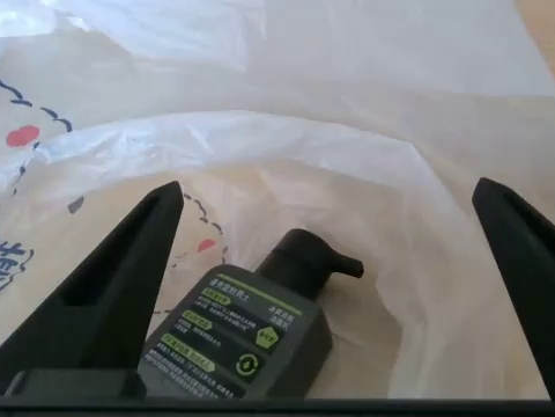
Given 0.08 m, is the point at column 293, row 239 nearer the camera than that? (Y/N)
N.
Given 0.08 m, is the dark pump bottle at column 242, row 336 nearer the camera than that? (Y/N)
N.
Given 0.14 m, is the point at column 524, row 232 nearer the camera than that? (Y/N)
Y.
